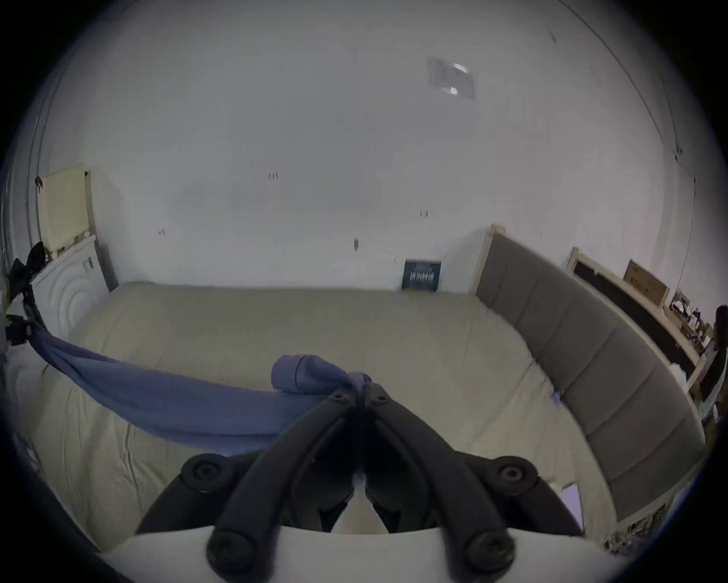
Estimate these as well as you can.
The camera sees pixel (355, 346) at a depth of 60.5 centimetres.
How much farther pixel (523, 303) is than pixel (452, 399) from the camera: 17.1 centimetres.
Seen from the camera, pixel (317, 188) lies at a depth of 74.6 centimetres.
The z-distance from the camera to pixel (327, 183) is 74.1 centimetres.
The z-distance from the camera to pixel (228, 137) is 58.6 centimetres.
Going straight from pixel (317, 188) to pixel (327, 183) covers 4.1 centimetres.
